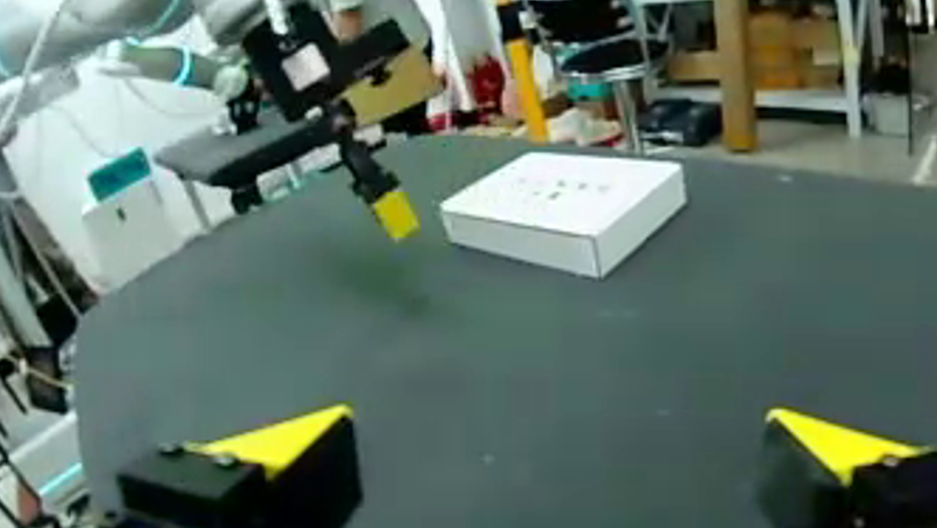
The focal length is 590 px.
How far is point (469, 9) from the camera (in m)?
3.87
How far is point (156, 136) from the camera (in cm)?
275.3
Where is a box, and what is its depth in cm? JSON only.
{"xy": [565, 204], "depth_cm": 53.0}
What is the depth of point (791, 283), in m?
0.41
